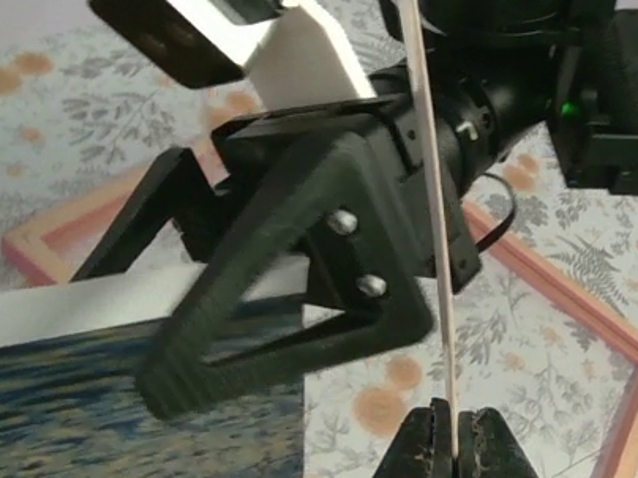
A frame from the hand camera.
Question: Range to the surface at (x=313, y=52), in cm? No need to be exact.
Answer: 21 cm

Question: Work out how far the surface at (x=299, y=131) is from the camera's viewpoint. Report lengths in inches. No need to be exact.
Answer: 8 in

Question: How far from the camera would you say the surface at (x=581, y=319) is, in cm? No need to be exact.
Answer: 62 cm

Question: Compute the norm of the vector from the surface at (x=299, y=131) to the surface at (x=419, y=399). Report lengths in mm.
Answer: 355 mm

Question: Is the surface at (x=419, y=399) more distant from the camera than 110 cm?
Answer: no

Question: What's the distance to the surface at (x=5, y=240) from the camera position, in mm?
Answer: 485 mm

